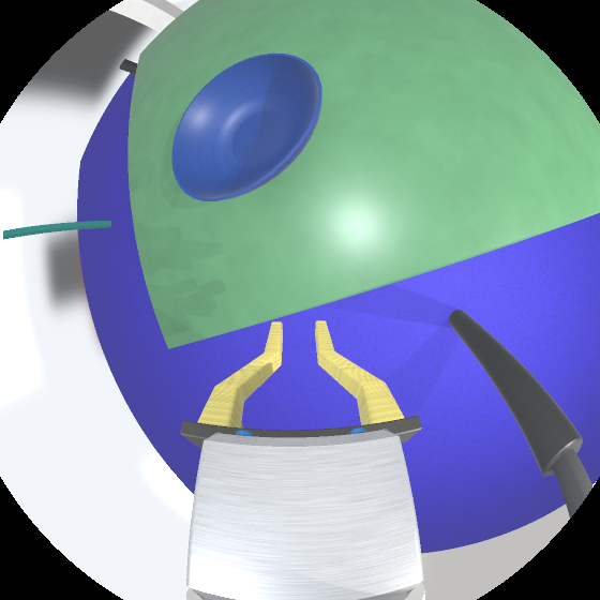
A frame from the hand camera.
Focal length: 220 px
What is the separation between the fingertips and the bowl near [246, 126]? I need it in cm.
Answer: about 22.3 centimeters
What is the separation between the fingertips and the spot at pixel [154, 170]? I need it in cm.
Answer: about 35.3 centimeters
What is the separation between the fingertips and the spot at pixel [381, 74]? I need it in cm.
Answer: about 25.4 centimeters
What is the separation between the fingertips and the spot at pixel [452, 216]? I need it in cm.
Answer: about 15.3 centimeters
